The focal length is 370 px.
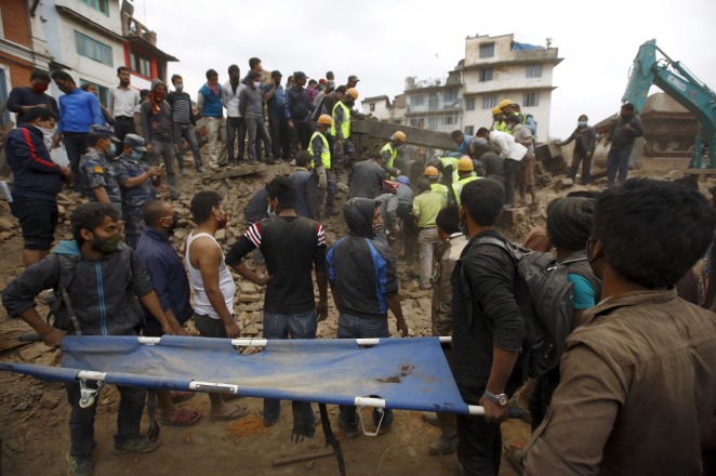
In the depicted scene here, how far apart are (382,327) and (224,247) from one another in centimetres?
462

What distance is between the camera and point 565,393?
3.58 ft

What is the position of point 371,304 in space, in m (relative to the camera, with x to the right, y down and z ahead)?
(0.12, 0.57, 3.17)

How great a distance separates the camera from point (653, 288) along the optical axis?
3.82ft

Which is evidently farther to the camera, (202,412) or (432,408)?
(202,412)

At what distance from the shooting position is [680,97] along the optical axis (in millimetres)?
11156

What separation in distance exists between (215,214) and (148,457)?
2110 millimetres

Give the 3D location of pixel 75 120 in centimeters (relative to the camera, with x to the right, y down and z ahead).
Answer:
(-472, -196, 612)

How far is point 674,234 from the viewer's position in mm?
1109

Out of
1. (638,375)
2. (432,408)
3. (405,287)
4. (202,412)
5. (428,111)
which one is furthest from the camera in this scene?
(428,111)

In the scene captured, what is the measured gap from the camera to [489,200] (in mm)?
2182

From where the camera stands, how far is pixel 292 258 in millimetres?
3188

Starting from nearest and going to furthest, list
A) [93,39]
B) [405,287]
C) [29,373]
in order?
[29,373], [405,287], [93,39]

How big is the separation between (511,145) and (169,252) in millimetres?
6911

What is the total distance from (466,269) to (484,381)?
73 cm

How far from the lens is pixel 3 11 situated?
43.3ft

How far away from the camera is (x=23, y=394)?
12.0ft

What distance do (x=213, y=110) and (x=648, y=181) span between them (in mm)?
8507

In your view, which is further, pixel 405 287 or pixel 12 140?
pixel 405 287

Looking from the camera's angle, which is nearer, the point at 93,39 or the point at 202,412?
the point at 202,412

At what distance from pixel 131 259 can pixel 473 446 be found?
2835 millimetres

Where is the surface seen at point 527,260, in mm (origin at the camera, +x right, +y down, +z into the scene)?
(1075, 141, 2328)

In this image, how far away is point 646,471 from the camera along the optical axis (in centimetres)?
111
